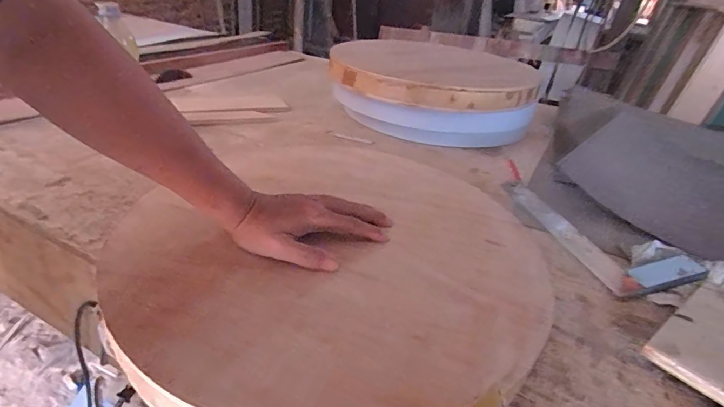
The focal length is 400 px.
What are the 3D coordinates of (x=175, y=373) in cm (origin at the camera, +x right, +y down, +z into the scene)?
(-14.2, 13.0, 30.6)

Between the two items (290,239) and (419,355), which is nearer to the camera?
(419,355)

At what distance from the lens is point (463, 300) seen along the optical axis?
405 mm

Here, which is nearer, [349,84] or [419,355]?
[419,355]

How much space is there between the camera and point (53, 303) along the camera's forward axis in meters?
0.607

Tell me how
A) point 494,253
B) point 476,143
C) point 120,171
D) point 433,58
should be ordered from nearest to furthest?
1. point 494,253
2. point 120,171
3. point 476,143
4. point 433,58

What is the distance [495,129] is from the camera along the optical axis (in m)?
0.824

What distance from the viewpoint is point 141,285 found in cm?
38.1

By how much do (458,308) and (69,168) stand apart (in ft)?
2.106

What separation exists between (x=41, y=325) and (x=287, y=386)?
1.373 m

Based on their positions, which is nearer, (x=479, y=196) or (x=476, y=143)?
(x=479, y=196)

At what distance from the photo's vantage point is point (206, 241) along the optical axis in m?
0.445

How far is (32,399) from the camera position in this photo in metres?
1.088

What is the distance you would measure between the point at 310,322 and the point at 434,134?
572mm

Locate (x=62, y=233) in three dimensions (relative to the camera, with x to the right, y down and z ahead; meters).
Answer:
(-0.380, 0.038, 0.512)

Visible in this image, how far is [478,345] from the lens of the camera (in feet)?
1.165

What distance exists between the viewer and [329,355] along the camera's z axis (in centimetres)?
33.2

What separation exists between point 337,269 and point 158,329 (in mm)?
173

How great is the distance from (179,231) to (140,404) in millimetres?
964

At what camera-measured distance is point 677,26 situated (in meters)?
1.697

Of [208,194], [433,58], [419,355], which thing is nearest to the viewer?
[419,355]

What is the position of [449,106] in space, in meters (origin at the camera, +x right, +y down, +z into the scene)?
(0.167, -0.186, 0.768)

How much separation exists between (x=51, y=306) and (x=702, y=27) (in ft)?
7.163
